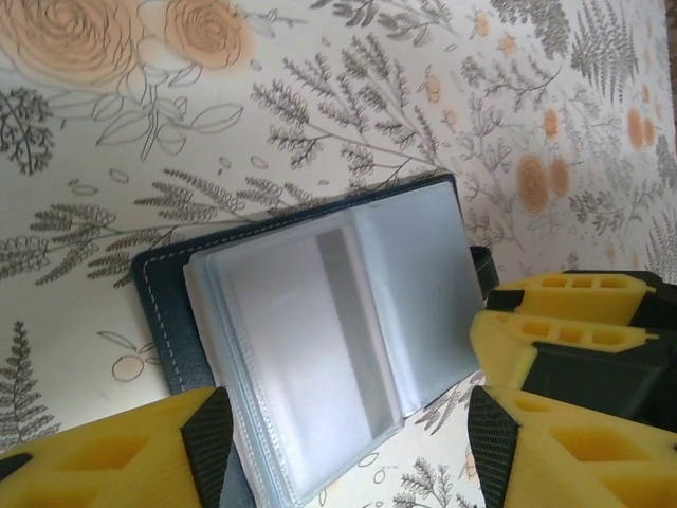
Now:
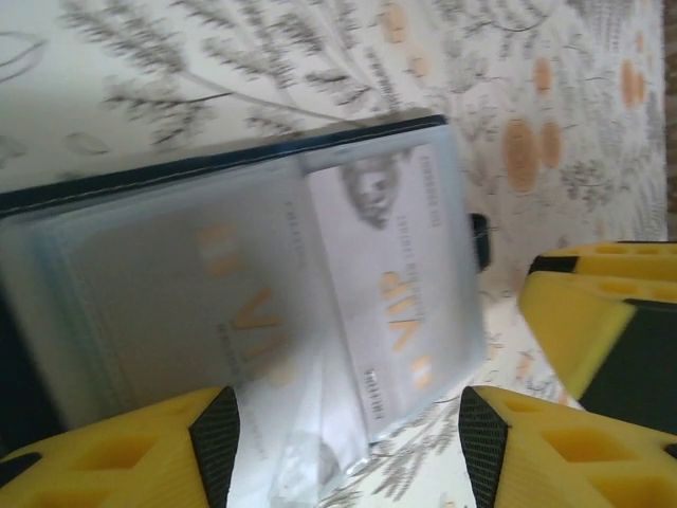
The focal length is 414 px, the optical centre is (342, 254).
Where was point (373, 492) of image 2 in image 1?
[416, 422]
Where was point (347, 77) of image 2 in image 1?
[401, 125]
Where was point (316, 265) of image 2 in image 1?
[382, 242]
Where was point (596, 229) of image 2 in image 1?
[606, 250]
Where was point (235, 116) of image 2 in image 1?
[333, 149]
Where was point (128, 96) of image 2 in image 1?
[280, 136]
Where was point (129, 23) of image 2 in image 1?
[281, 96]
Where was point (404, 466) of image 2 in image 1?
[439, 409]
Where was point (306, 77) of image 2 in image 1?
[375, 125]
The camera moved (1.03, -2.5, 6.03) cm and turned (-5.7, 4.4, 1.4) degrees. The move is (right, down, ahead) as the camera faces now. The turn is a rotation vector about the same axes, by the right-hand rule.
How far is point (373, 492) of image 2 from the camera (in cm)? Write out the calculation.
Match in image 1: (416, 422)
Lens distortion: small
Corrected for the turn = (416, 422) rotated by (5.7, -4.4, -1.4) degrees = (385, 373)
Shift in y = 373 - 492 = -119 px
Pixels from centre = 373 - 254 = 119 px
Depth = (focal length · move down - pixels from centre · move ahead) / shift = (414 · (-2.5) - 119 · 6.03) / (-119) = (-1035 - 717.57) / (-119) = -1752.57 / (-119) = 14.7 cm
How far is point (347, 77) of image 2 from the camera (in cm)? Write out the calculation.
Match in image 1: (401, 125)
Lens distortion: small
Corrected for the turn = (401, 125) rotated by (5.7, -4.4, -1.4) degrees = (367, 78)
Shift in x = 367 - 347 = 20 px
Pixels from centre = 367 - 342 = 25 px
Depth = (focal length · move right - pixels from centre · move ahead) / shift = (414 · 1.03 - 25 · 6.03) / 20 = (426.42 - 150.75) / 20 = 275.67 / 20 = 13.8 cm
